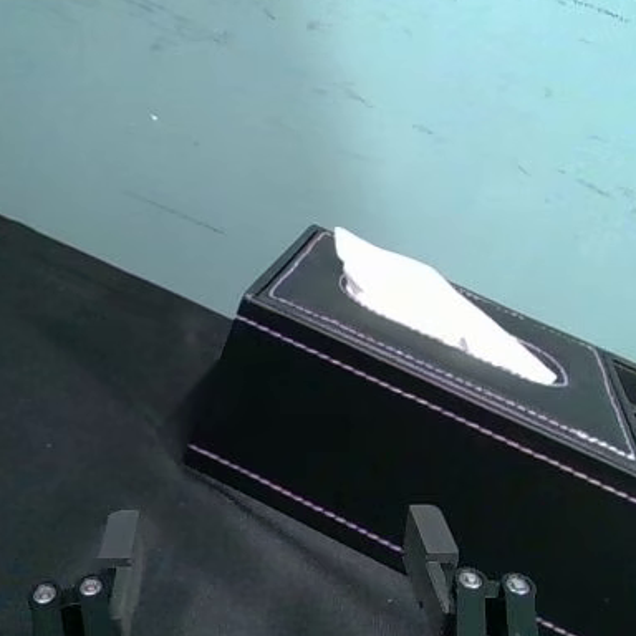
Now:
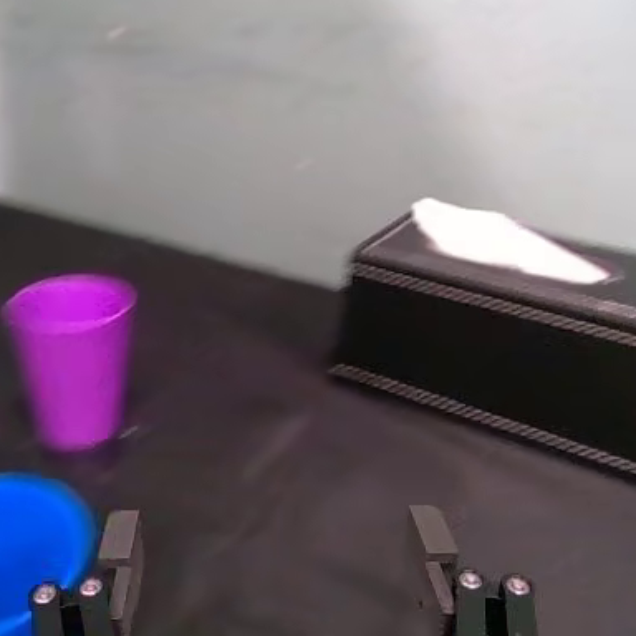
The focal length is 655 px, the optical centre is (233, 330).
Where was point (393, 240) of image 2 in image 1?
[296, 281]
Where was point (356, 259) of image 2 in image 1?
[250, 302]
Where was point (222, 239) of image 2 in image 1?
[39, 190]
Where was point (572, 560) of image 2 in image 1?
out of view
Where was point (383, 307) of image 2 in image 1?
[278, 380]
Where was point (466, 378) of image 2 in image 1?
[375, 492]
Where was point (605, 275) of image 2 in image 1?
[555, 372]
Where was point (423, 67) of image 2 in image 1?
[316, 34]
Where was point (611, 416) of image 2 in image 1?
[554, 570]
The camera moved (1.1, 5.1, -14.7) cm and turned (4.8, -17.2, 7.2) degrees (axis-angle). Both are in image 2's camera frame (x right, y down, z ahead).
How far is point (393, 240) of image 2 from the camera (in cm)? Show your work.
Same point in image 1: (296, 281)
Lens distortion: small
Corrected for the turn = (296, 281) rotated by (-4.8, 17.2, -7.2) degrees = (502, 313)
Parallax in x = 502 - 393 = 109 px
Pixels from centre = 502 - 233 = 269 px
Depth = (focal length * move right - pixels from centre * move ahead) / parallax = (655 * 1.1 - 269 * (-14.7)) / 109 = (720.5 - (-3954.3)) / 109 = 4674.8 / 109 = 42.9 cm
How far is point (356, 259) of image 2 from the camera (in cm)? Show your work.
Same point in image 1: (250, 302)
Lens distortion: small
Corrected for the turn = (250, 302) rotated by (-4.8, 17.2, -7.2) degrees = (454, 342)
Parallax in x = 454 - 356 = 98 px
Pixels from centre = 454 - 233 = 221 px
Depth = (focal length * move right - pixels from centre * move ahead) / parallax = (655 * 1.1 - 221 * (-14.7)) / 98 = (720.5 - (-3248.7)) / 98 = 3969.2 / 98 = 40.5 cm
